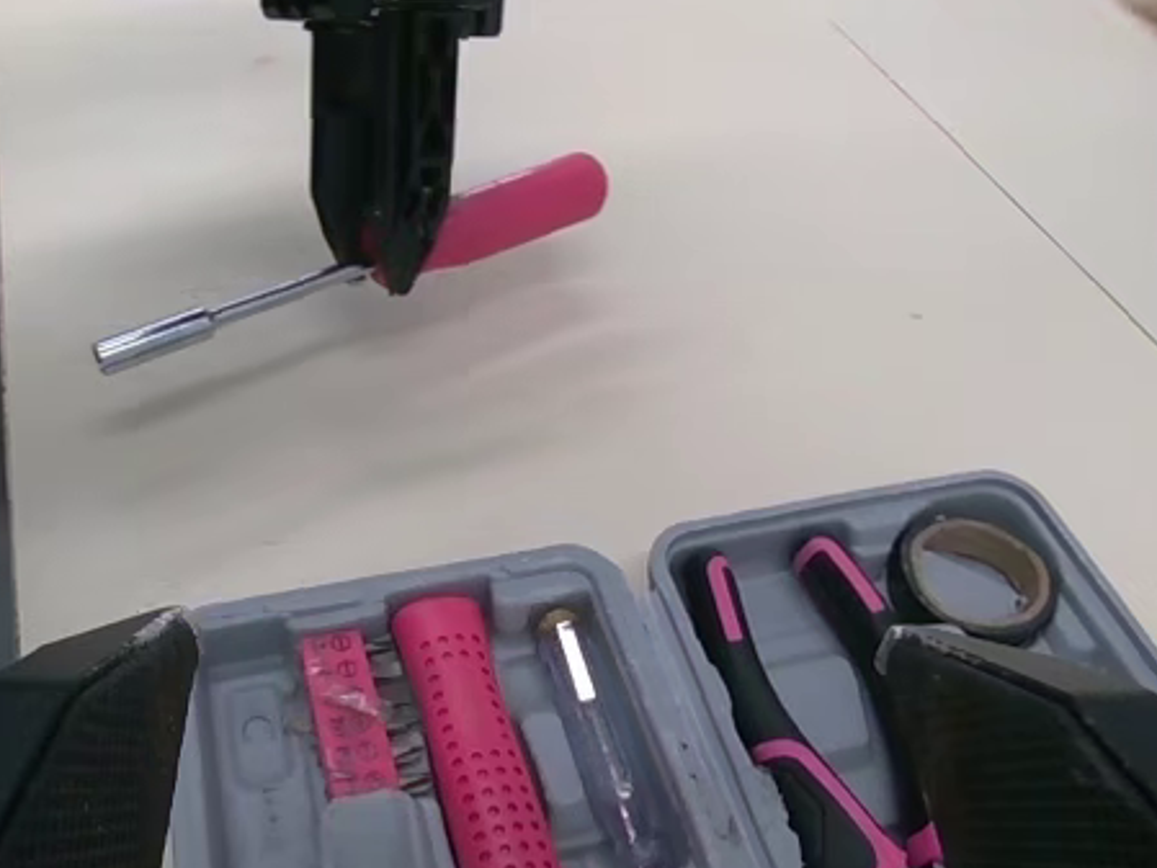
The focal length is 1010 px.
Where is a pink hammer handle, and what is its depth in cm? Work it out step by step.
Pixel: (488, 792)
Opposite edges: (445, 812), (535, 787)
Span in pixels = sqrt((535 - 445)^2 + (812 - 787)^2) = 93 px
Physical span: about 2.1 cm
Distance = focal length * physical span / span in pixels = 1010 * 2.1 / 93 = 22.8 cm
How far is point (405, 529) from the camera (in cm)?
29.4
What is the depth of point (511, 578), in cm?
26.4
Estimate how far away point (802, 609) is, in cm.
26.9
